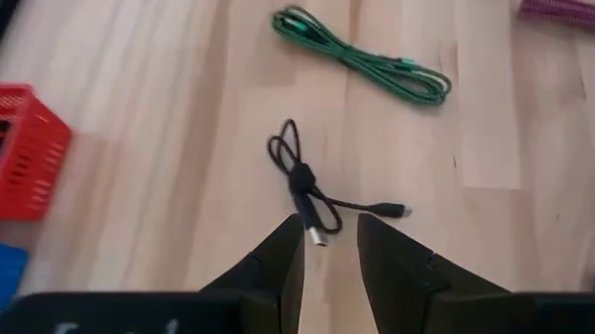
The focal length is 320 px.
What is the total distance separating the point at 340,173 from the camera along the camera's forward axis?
0.25m

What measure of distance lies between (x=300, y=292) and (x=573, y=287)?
217 millimetres

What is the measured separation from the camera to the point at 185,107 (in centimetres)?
30.1

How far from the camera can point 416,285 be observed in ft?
0.20

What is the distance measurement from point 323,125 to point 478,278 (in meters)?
0.22

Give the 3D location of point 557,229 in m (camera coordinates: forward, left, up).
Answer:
(0.215, -0.180, -0.043)

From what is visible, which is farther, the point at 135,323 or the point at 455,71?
the point at 455,71

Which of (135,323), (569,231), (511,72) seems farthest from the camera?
(511,72)

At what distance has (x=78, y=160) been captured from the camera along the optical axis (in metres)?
0.30

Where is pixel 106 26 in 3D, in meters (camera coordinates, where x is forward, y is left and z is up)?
(0.355, 0.208, 0.153)

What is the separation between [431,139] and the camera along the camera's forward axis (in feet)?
0.82

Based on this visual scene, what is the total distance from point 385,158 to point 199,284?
173 mm

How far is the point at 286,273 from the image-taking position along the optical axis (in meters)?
0.07

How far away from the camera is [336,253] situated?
0.23 meters

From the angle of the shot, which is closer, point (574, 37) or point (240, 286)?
point (240, 286)

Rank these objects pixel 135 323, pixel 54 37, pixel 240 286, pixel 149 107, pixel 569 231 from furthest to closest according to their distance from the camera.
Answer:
1. pixel 54 37
2. pixel 149 107
3. pixel 569 231
4. pixel 240 286
5. pixel 135 323

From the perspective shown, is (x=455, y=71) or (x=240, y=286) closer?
(x=240, y=286)

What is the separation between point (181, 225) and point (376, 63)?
0.21m

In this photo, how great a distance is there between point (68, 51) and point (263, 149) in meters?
0.26

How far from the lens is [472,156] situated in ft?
0.79

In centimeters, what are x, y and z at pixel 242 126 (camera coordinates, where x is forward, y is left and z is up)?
(28.3, 4.8, 3.5)

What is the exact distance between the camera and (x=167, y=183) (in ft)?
0.91

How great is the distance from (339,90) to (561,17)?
0.624ft
